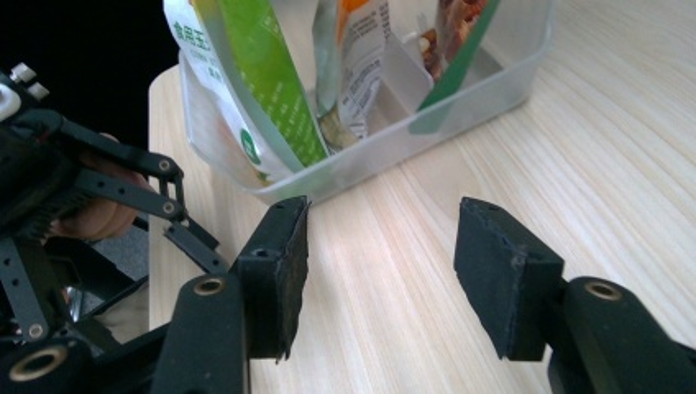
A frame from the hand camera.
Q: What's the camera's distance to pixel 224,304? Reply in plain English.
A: From where the picture was taken, pixel 224,304 is about 6.3 centimeters away.
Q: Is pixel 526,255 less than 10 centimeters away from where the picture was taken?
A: Yes.
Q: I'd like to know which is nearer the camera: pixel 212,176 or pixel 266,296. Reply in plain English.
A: For pixel 212,176 versus pixel 266,296, closer to the camera is pixel 266,296.
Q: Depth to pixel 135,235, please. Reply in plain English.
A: Pixel 135,235 has a depth from the camera of 121.6 centimeters.
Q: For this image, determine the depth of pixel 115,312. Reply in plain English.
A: In this image, the depth of pixel 115,312 is roughly 40.3 centimeters.
